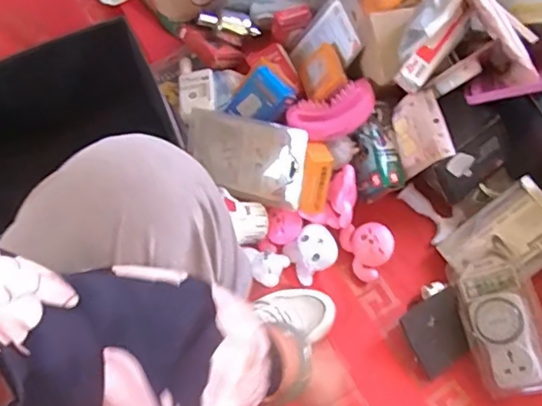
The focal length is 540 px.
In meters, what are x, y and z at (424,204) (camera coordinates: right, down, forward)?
(0.246, 0.003, 0.863)

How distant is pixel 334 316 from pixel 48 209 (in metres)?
0.513

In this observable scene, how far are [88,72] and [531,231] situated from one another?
69.7 centimetres

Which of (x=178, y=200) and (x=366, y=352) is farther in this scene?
(x=366, y=352)

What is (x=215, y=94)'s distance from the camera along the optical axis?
0.912m

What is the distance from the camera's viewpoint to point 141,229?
38.0 centimetres

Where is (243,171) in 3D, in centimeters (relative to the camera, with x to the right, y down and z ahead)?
(-4.3, -5.0, 84.3)

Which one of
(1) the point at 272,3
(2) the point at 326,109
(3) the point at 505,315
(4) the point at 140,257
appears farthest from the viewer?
(1) the point at 272,3

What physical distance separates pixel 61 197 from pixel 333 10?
0.638 m

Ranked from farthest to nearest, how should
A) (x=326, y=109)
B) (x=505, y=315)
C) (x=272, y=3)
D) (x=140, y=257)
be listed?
(x=272, y=3) > (x=326, y=109) > (x=505, y=315) > (x=140, y=257)

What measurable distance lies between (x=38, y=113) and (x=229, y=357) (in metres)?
0.630

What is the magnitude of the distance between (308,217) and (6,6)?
0.761m

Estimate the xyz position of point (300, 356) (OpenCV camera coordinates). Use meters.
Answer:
(0.026, 0.134, 0.468)

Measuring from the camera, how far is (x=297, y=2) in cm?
92.2

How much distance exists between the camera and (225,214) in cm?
48.7

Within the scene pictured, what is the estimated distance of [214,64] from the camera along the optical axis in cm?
92.5

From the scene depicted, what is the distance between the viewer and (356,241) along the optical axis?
0.827 m

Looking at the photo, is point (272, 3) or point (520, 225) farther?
point (272, 3)

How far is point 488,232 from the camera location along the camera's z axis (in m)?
0.793

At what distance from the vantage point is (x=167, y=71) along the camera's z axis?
0.955m

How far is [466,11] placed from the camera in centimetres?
76.1

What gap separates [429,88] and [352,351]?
15.74 inches
